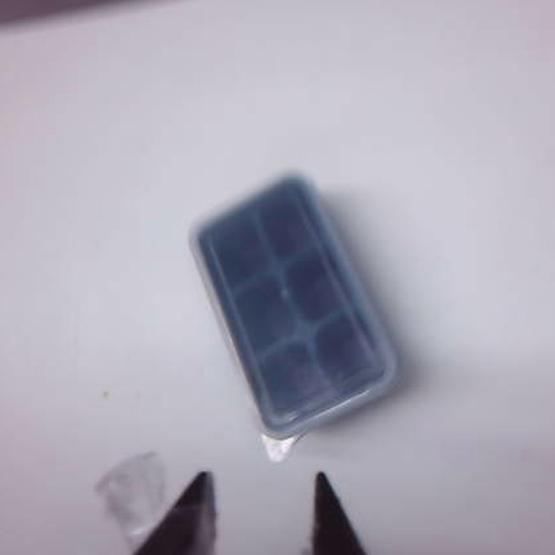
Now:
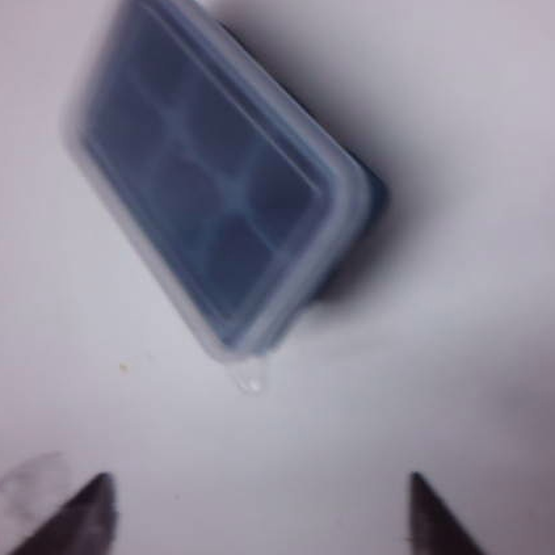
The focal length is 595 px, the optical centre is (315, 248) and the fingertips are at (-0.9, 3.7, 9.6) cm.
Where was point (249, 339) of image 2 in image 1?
[288, 429]
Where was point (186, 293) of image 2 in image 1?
[245, 379]
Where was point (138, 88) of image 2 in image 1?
[257, 230]
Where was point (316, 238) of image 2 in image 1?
[363, 390]
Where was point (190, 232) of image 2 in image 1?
[261, 339]
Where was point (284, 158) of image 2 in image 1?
[356, 331]
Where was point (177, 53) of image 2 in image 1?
[303, 230]
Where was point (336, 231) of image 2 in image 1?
[375, 391]
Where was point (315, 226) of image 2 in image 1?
[364, 383]
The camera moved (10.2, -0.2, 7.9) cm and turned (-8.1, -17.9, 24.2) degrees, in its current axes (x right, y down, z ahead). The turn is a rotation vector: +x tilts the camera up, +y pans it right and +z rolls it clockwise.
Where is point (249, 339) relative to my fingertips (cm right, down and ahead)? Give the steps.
Same point in image 1: (288, 429)
Lens distortion: small
Without the rotation = (288, 429) rotated by (8.1, 17.9, -24.2) degrees = (532, 305)
Disparity in x = 532 - 249 = 283 px
Pixels from centre = 532 - 315 = 217 px
Depth = (focal length · move right - pixels from centre · move ahead) / disparity = (595 · 10.2 - 217 · 7.9) / 283 = (6069 - 1714.3) / 283 = 4354.7 / 283 = 15.4 cm
Right of the camera = (x - centre x) · depth / focal length = (249 - 315) · 15.4 / 595 = -1.7 cm
Down from the camera = (y - centre y) · depth / focal length = (339 - 248) · 15.4 / 595 = 2.4 cm
From the fingertips = (right, down, depth) - fingertips = (-1.7, 2.4, 15.4) - (-0.9, 3.7, 9.6) = (-0.8, -1.3, 5.8) cm
Between the fingers? no
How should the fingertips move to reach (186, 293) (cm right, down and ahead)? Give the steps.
Same point in image 1: (245, 379)
Lens distortion: small
Without the rotation = (245, 379) rotated by (8.1, 17.9, -24.2) degrees = (470, 275)
Disparity in x = 470 - 186 = 284 px
Pixels from centre = 470 - 315 = 155 px
Depth = (focal length · move right - pixels from centre · move ahead) / disparity = (595 · 10.2 - 155 · 7.9) / 284 = (6069 - 1224.5) / 284 = 4844.5 / 284 = 17.1 cm
Right of the camera = (x - centre x) · depth / focal length = (186 - 315) · 17.1 / 595 = -3.7 cm
Down from the camera = (y - centre y) · depth / focal length = (293 - 248) · 17.1 / 595 = 1.3 cm
From the fingertips = (right, down, depth) - fingertips = (-3.7, 1.3, 17.1) - (-0.9, 3.7, 9.6) = (-2.8, -2.4, 7.5) cm
Between the fingers? no
